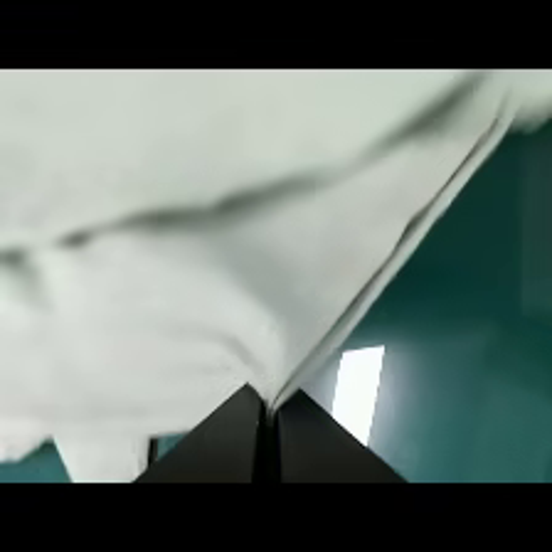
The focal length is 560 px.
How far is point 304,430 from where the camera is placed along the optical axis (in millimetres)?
128

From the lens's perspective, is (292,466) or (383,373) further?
(383,373)

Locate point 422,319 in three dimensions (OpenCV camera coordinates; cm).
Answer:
(9.7, 0.7, 30.0)

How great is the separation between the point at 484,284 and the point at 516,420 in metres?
0.07

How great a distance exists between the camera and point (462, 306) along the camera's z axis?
0.29 m

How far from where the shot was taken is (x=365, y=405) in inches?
12.57

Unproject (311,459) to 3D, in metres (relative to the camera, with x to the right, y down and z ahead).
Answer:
(0.015, 0.031, 0.115)

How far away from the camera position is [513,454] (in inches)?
11.06

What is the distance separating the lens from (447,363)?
295 mm

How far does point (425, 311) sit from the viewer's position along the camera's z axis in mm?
299

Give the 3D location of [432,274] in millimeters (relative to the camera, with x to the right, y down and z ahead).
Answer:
(101, -17, 296)

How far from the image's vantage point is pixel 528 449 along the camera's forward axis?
0.910 feet

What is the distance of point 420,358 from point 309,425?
0.621ft

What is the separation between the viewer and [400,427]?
1.017 ft

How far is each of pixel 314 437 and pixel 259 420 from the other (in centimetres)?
1.4

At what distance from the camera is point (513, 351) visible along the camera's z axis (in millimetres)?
277

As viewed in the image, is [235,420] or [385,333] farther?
[385,333]

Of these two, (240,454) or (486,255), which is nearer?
(240,454)

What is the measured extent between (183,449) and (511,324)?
0.22 m

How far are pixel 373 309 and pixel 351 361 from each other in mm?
33

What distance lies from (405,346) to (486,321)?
0.141ft
